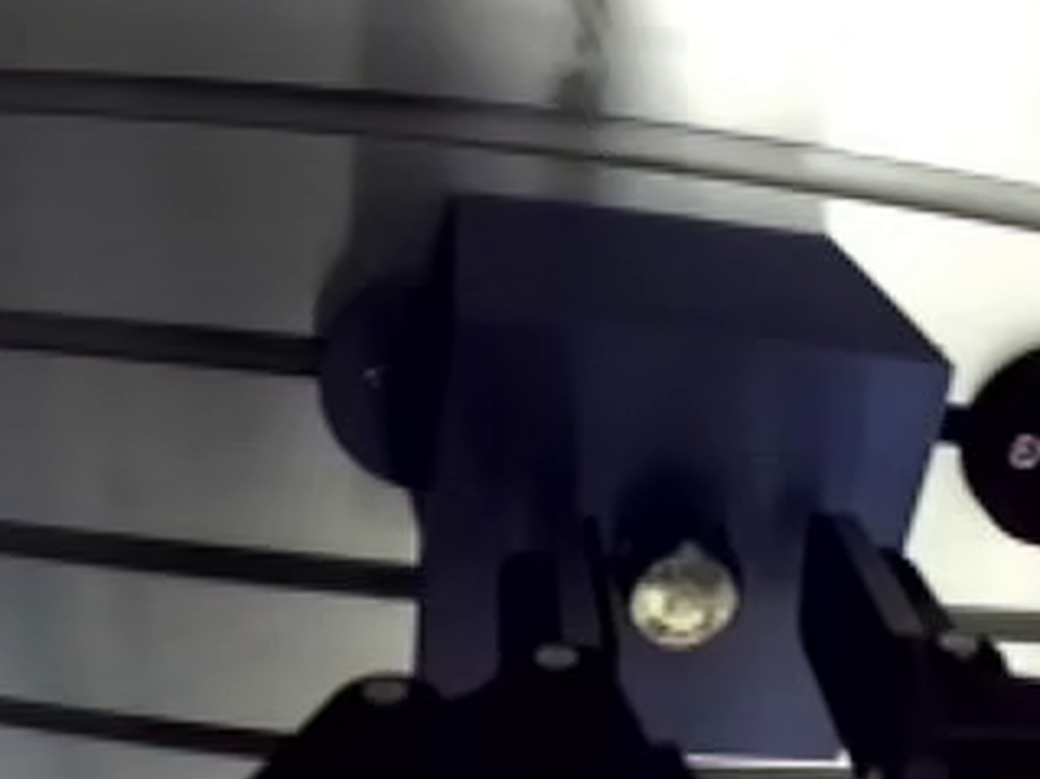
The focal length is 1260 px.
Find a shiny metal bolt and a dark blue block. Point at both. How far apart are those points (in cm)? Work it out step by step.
Shiny metal bolt: pixel (686, 598), depth ≈ 18.0 cm
Dark blue block: pixel (696, 379), depth ≈ 17.5 cm
Offset in the image plane ≈ 3.2 cm
Depth offset = 18.0 - 17.5 = 0.5 cm
Straight-line distance = √(offset in the image plane² + depth offset²) = √(3.2² + 0.5²) = 3.2 cm
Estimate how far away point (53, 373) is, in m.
0.249
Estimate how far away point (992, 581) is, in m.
0.274
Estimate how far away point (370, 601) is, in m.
0.273
